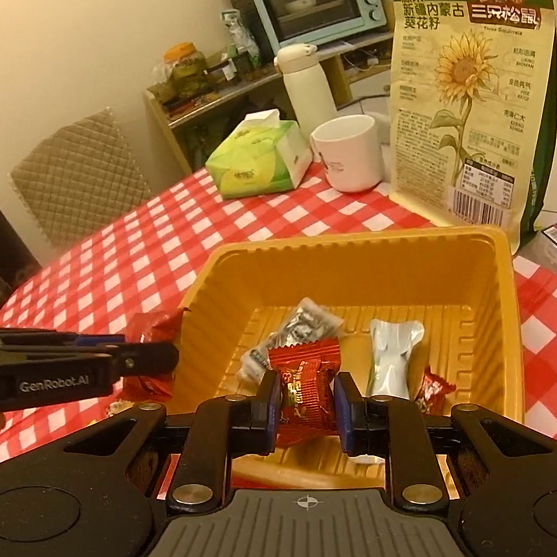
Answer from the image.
<question>For this photo, is the silver-green bar or the grey patterned packet at <303, 323> closer to the camera?</question>
<answer>The silver-green bar</answer>
<question>which one is more distant the white flask or the sunflower seed bag</question>
<answer>The white flask</answer>
<question>Confirm or deny: the green tissue pack is wider than 10 cm.</question>
<answer>Yes</answer>
<question>Compute the depth of the white mug in camera coordinates.</question>
<answer>Approx. 46.9 cm</answer>
<question>ok so the green tissue pack and the small red candy packet at <305, 391>, which one is further away from the camera in this shot</question>
<answer>The green tissue pack</answer>
